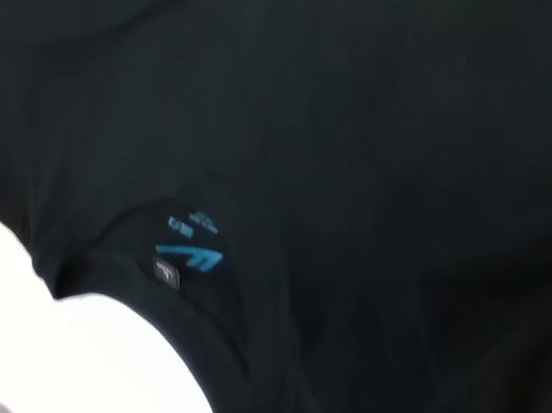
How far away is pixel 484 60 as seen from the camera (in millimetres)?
246

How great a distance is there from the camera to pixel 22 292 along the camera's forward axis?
42.3 cm

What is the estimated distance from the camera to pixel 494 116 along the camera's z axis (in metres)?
0.244

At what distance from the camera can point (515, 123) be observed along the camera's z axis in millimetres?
240

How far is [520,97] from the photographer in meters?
0.239

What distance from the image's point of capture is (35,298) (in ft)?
1.355

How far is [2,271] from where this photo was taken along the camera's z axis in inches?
17.39

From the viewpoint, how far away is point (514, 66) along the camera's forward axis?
24.0 cm

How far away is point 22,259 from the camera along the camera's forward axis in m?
0.429
